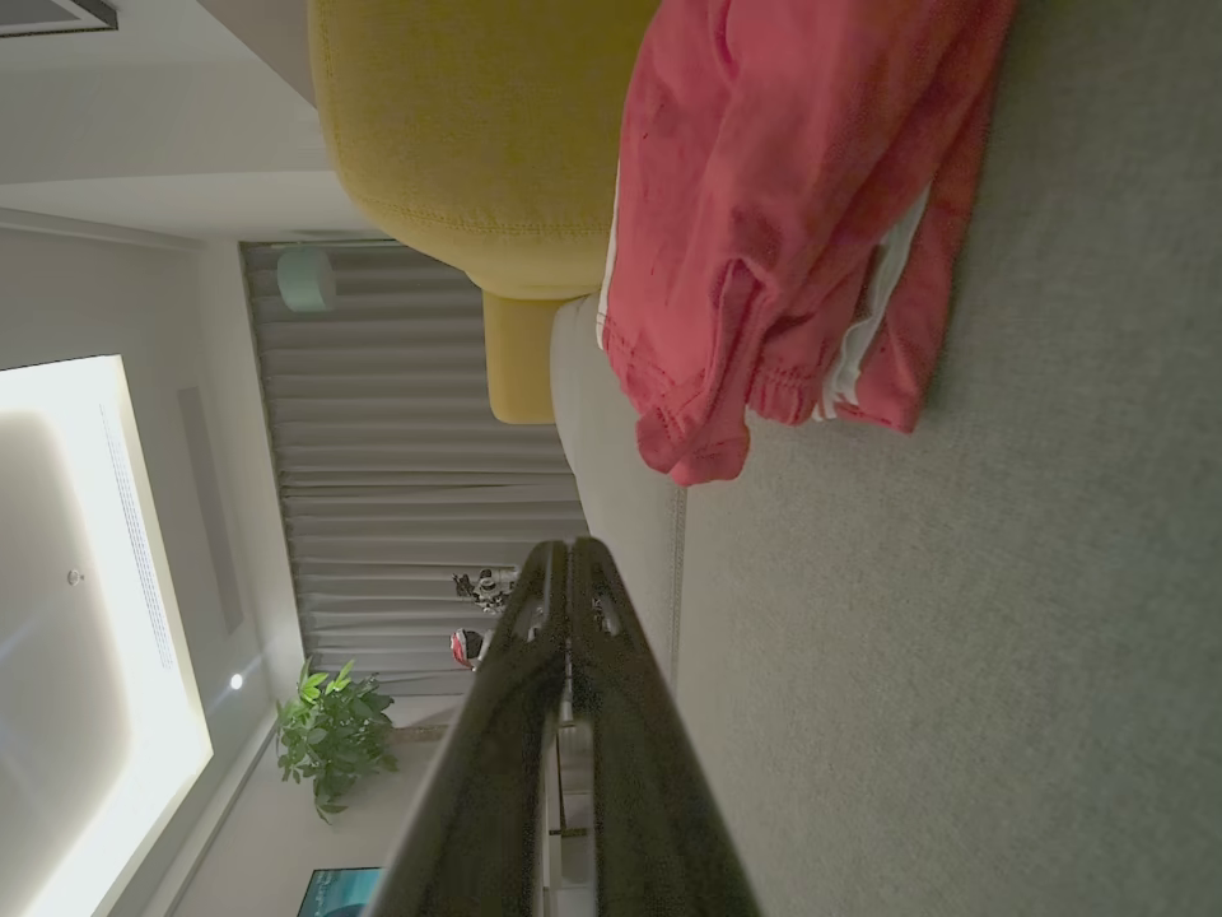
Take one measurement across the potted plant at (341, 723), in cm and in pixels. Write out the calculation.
True span ≈ 68.1 cm
Edge pixels: (281, 774), (379, 693)
Span in the image = sqrt((379 - 281)^2 + (774 - 693)^2) = 127 px
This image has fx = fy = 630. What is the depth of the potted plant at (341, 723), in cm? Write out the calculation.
Distance = focal length * true span / span in the image = 630 * 68.1 / 127 = 337.8 cm
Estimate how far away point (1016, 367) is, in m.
0.14
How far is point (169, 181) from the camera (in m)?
1.77
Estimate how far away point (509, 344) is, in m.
2.92
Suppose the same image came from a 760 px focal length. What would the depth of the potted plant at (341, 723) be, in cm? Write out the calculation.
Distance = focal length * true span / span in the image = 760 * 68.1 / 127 = 407.5 cm
